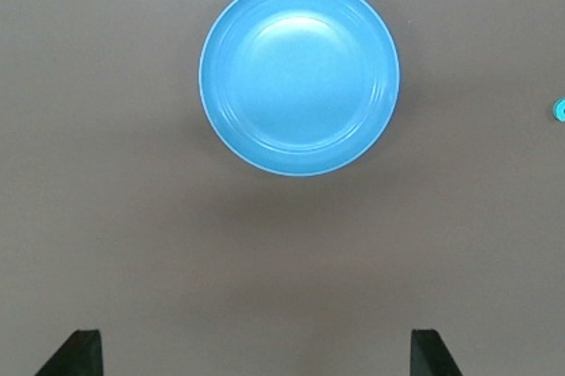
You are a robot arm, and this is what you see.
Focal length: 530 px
How far are the pincers' tips from the blue plate located at (300, 72) in inches? Leave out the unit. -> 15.5
